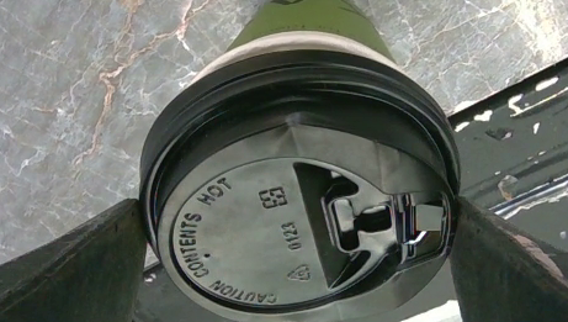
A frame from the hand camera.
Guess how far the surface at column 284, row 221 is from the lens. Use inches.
5.2
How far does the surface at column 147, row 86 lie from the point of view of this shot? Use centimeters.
27.7
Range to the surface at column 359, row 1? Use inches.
9.7
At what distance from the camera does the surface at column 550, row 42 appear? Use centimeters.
25.0
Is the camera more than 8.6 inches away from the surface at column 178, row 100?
No
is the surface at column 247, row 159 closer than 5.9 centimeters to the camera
No
